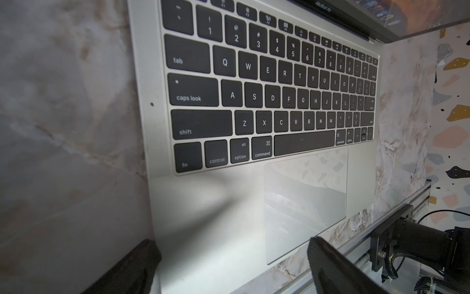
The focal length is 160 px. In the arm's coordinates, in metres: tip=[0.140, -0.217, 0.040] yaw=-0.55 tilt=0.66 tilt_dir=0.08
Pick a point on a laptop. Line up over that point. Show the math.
Laptop: pixel (258, 77)
Spot straight below the gripper: (213, 227)
Error right in the image: about 0.036 m
Error up in the image: about 0.100 m
Image right, in the arm's axes = (cos(yaw), sin(yaw)) = (cos(-0.55), sin(-0.55)) = (0.853, -0.523)
Image up, in the arm's axes = (-sin(yaw), cos(yaw)) = (0.523, 0.853)
Move = error right * image right + error up * image up = 0.036 * (0.853, -0.523) + 0.100 * (0.523, 0.853) = (0.083, 0.066) m
Target = tip + move = (0.140, -0.217) + (0.083, 0.066) = (0.223, -0.151) m
Length of the move = sqrt(0.083^2 + 0.066^2) = 0.106 m
Lined up before the move (within 0.02 m)? 0.106 >= 0.02, so no
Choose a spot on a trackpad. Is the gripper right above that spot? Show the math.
Trackpad: pixel (304, 182)
Spot straight below the gripper: (213, 227)
Error right in the image: about 0.101 m
Error up in the image: about 0.015 m
Image right, in the arm's axes = (cos(yaw), sin(yaw)) = (cos(-0.55), sin(-0.55)) = (0.853, -0.523)
Image up, in the arm's axes = (-sin(yaw), cos(yaw)) = (0.523, 0.853)
Move = error right * image right + error up * image up = 0.101 * (0.853, -0.523) + 0.015 * (0.523, 0.853) = (0.094, -0.040) m
Target = tip + move = (0.140, -0.217) + (0.094, -0.040) = (0.234, -0.257) m
Length of the move = sqrt(0.094^2 + (-0.040)^2) = 0.102 m
Lined up (within 0.02 m)? 0.102 >= 0.02, so no
